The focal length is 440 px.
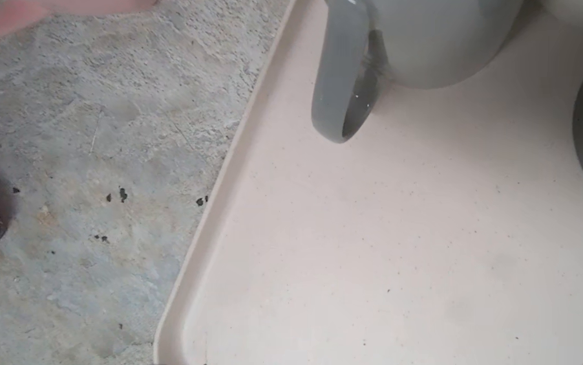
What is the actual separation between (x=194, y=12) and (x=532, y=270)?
207mm

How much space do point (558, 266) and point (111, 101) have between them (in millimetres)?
242

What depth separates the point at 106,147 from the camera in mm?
261

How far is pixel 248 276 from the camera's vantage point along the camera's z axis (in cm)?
23.3

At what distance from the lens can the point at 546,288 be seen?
0.183 metres

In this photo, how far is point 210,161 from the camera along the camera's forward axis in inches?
9.44

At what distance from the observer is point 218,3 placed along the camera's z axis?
9.12 inches

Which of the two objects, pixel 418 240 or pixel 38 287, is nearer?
pixel 418 240

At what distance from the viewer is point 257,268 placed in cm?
23.1

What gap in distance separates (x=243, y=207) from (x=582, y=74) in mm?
172

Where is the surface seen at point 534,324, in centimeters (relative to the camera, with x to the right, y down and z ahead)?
(11.1, 6.1, 18.6)

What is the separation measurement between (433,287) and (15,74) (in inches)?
10.15

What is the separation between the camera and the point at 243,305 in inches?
9.28

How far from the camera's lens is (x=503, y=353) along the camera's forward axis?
0.192m

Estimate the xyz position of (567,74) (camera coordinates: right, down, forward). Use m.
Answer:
(0.123, -0.044, 0.172)

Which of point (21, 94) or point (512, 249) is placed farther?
point (21, 94)

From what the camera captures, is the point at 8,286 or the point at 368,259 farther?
the point at 8,286

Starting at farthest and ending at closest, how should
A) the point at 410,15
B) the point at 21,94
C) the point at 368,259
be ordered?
the point at 21,94
the point at 368,259
the point at 410,15

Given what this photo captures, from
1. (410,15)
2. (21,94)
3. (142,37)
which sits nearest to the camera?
(410,15)

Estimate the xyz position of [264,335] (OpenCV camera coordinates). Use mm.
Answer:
(-11, 71, 233)

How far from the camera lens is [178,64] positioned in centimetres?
24.2

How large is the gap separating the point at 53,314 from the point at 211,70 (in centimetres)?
15.8

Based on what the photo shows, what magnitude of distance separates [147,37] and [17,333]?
177 millimetres
